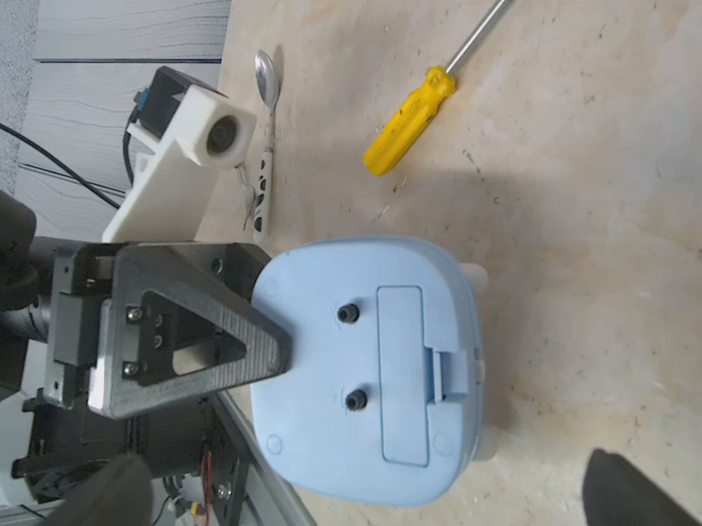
Aligning with the yellow-handled screwdriver near (416, 113). Lateral correction? Vertical correction? [metres]
Shift it 0.023 metres right and 0.017 metres up.

How far to go forward till I'm level with the yellow-handled screwdriver near (416, 113)? [metres]
0.174 metres more.

